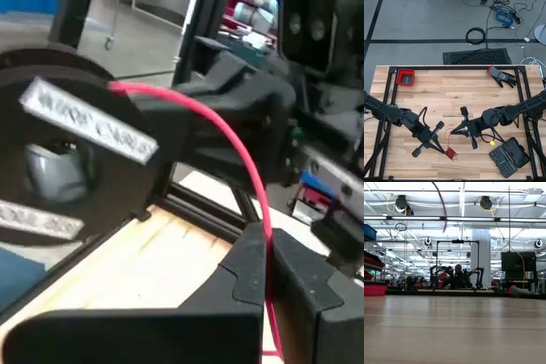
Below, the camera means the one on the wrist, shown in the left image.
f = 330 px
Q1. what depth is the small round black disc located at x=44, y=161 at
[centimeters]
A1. 11.1cm

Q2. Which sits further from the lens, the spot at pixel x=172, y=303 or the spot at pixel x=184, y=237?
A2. The spot at pixel x=184, y=237

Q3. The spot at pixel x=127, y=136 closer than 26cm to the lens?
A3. Yes

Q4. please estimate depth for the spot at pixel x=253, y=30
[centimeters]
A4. 219.2cm

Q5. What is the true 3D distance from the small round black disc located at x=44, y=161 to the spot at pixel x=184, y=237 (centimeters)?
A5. 47.4cm

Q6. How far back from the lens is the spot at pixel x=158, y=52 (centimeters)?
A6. 490.5cm

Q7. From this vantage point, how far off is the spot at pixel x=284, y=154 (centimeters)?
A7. 14.8cm

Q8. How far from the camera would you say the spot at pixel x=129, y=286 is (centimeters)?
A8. 45.6cm

